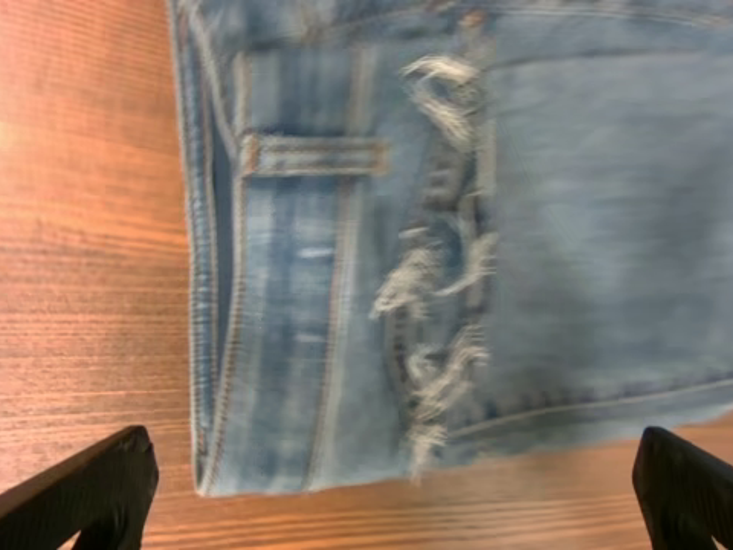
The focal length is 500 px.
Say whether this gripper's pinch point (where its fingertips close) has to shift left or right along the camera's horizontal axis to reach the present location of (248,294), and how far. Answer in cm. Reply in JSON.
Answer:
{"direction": "left", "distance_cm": 5.0}

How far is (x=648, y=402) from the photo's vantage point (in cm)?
28.4

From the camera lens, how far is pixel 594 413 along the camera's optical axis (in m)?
0.273

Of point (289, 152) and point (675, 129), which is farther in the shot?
point (675, 129)

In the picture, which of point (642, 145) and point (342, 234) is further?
point (642, 145)

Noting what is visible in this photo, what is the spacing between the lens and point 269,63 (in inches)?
6.98

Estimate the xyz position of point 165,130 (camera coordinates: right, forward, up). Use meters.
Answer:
(-0.071, 0.180, 0.051)

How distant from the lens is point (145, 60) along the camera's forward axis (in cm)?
17.3

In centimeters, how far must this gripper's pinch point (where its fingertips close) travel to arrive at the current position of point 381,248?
11.7

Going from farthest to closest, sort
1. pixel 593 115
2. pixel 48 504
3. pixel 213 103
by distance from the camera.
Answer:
pixel 593 115 > pixel 213 103 > pixel 48 504

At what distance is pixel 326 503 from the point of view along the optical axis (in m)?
0.240

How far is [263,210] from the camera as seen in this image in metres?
0.185

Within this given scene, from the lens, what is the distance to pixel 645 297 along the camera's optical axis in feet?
0.863

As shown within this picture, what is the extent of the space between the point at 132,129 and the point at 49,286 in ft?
0.205

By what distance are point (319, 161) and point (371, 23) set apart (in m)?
0.056

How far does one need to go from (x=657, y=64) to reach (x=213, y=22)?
20.4cm

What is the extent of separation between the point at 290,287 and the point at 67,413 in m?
0.096

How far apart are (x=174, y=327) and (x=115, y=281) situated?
0.027 metres

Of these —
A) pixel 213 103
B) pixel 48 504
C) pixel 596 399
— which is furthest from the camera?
pixel 596 399

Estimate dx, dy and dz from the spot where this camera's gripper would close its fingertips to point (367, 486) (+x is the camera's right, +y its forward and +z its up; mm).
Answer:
(-5, 151, -71)

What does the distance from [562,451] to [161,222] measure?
24.6cm

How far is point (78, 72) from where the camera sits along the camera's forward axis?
0.168 m

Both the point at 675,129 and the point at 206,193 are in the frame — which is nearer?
the point at 206,193

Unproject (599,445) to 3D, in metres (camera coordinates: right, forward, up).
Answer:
(0.142, 0.291, -0.104)

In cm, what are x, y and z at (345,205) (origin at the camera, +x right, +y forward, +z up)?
(-0.8, 19.4, 2.7)

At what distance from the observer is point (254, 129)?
17.9cm

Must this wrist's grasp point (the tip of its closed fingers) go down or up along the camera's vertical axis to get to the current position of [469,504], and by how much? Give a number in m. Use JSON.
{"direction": "down", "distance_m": 0.093}
